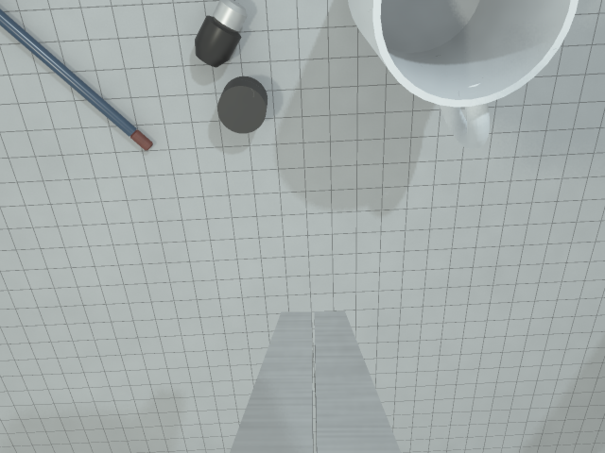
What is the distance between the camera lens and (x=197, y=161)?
1.099ft

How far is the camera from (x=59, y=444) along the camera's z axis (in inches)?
18.41

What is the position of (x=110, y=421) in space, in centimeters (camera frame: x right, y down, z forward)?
(-17.0, 17.3, 45.4)

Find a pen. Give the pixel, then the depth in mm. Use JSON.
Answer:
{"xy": [62, 72], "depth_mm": 298}

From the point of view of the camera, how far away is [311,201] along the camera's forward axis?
35.1 cm

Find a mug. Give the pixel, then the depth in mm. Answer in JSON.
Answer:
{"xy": [464, 50], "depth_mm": 271}

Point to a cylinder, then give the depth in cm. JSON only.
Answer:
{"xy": [243, 105], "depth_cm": 29.4}

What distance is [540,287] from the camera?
0.391 m

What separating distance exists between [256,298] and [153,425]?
0.171m

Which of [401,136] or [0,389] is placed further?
[0,389]

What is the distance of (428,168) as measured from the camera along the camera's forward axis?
341 millimetres

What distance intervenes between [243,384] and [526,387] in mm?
244

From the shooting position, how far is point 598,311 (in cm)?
40.4

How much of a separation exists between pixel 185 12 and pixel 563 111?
23.8 centimetres

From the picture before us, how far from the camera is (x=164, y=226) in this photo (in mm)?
358

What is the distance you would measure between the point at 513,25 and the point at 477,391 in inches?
12.53

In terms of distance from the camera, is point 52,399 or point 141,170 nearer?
point 141,170

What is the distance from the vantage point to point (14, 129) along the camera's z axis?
0.322 meters

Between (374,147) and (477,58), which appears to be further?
(374,147)

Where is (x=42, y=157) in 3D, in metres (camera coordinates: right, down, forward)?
(-0.168, -0.045, 0.331)

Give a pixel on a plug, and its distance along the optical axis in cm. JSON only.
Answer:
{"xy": [220, 33], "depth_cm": 27.6}
